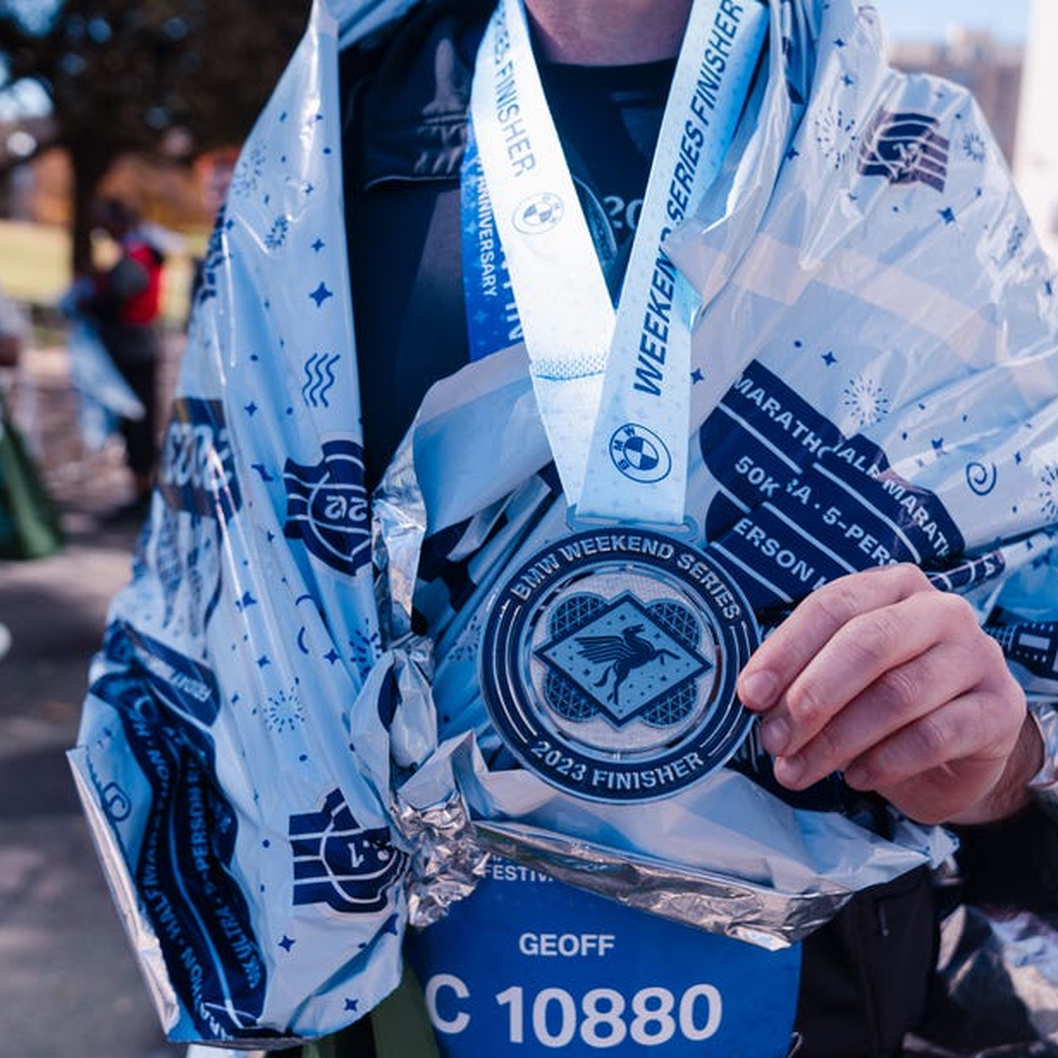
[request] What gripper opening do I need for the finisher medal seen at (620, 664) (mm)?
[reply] Roughly 107 mm.
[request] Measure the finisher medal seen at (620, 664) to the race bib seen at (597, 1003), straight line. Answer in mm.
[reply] It comes to 187 mm.
